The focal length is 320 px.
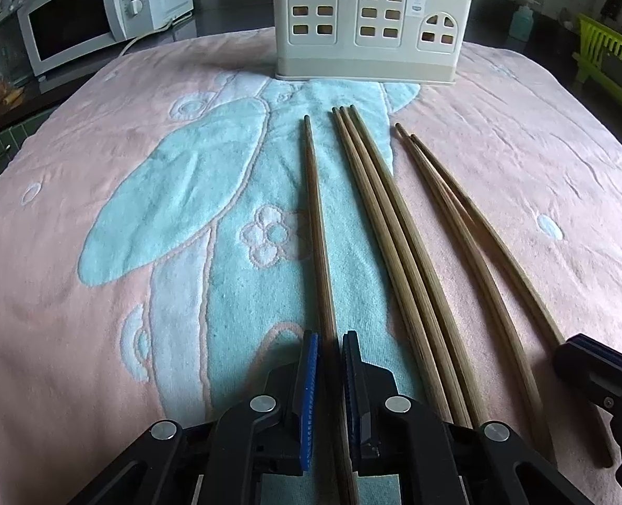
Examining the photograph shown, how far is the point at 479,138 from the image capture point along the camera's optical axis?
0.731 ft

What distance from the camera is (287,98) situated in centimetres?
25.8

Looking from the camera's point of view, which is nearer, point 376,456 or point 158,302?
point 376,456

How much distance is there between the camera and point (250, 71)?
306mm

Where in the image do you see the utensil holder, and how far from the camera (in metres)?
(371,17), 0.235 metres

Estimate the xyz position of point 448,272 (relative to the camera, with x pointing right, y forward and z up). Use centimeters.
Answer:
(6.8, 14.9, -1.0)

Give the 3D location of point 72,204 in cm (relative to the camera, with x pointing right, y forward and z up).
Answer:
(-17.4, 18.5, 3.6)

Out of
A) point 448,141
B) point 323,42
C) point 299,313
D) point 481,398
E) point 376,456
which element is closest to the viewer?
point 376,456

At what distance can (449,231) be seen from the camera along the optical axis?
16.5 centimetres

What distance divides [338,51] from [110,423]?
1.079 feet

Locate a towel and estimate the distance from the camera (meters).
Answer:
(67, 263), 0.154 meters

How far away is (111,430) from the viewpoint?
10.2 centimetres

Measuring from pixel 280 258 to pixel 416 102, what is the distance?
7.98 inches

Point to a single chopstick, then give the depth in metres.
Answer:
(321,258), 0.152 metres

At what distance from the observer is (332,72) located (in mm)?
282

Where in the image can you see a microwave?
(104, 17)

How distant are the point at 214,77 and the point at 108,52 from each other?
0.549 meters

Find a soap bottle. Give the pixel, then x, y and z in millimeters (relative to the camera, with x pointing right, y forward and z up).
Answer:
(521, 20), at (637, 639, 739)

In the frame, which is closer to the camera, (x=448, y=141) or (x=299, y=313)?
(x=299, y=313)

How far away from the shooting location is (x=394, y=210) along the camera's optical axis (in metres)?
0.171

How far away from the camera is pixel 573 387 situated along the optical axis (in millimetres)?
106

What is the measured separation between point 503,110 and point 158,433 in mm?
362
